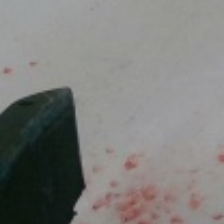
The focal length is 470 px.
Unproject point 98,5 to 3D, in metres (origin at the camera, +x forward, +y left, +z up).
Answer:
(0.225, 0.005, 0.048)

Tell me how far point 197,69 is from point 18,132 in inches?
3.99

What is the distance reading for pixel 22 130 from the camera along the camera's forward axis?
0.299 feet

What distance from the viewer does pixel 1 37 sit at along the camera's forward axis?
0.24 m

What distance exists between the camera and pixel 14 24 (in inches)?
9.41

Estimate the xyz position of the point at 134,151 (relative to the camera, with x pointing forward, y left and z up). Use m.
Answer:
(0.165, -0.008, -0.014)

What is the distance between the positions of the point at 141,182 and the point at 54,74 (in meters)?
0.07

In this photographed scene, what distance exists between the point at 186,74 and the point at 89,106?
0.04 meters

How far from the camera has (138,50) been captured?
196mm

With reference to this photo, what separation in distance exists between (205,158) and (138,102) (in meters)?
0.04

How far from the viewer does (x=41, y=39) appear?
0.22 meters

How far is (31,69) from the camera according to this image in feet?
0.70

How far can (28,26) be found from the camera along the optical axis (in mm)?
233

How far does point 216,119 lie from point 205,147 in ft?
0.04

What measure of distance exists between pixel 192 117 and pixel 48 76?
7.0cm

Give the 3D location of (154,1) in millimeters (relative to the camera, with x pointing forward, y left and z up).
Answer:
(212, -19, 49)

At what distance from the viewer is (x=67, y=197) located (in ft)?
0.34

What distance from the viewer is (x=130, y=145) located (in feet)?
0.55
